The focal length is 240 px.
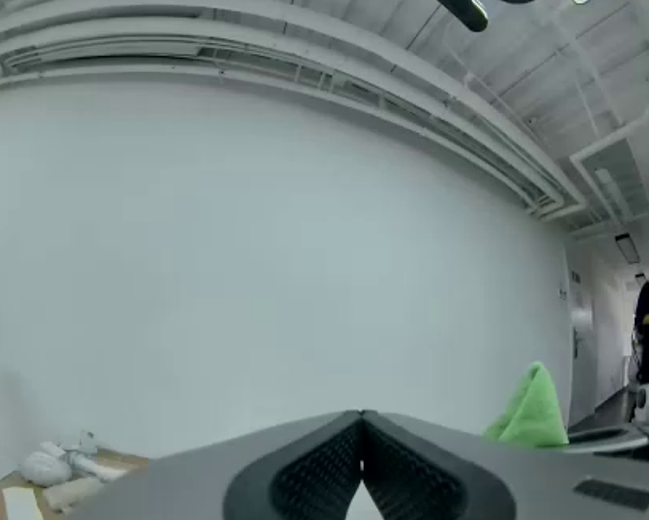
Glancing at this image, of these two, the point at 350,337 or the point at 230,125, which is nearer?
the point at 350,337

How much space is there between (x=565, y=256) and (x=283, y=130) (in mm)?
3630

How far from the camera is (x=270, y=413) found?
0.86 meters

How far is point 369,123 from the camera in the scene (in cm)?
171.2

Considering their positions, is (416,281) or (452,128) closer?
(416,281)

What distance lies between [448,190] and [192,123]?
180.7 centimetres

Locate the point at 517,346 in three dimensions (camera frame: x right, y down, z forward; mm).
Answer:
(1486, 637, 1424)

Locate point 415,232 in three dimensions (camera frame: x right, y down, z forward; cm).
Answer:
(56.6, -18.6, 145.1)

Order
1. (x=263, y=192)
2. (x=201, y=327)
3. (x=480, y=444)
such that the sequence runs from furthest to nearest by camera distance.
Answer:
(x=263, y=192) → (x=201, y=327) → (x=480, y=444)

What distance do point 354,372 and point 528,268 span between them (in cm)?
202.8

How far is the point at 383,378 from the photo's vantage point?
104.5 cm

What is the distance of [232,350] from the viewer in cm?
91.7

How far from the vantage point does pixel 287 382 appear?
3.048ft

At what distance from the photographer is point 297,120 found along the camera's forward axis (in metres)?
1.49

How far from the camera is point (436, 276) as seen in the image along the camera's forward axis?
137.4 centimetres

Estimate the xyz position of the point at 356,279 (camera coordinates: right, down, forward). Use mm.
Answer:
(160, 99, 1199)

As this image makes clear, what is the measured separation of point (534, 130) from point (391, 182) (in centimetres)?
145.5

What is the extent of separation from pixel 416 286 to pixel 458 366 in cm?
55.4

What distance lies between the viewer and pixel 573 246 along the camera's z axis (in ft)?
8.18

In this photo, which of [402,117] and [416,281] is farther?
[402,117]

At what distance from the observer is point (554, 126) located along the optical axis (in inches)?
56.04

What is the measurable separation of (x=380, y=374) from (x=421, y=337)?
1.077 feet

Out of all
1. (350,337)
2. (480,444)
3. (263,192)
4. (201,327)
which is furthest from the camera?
(263,192)
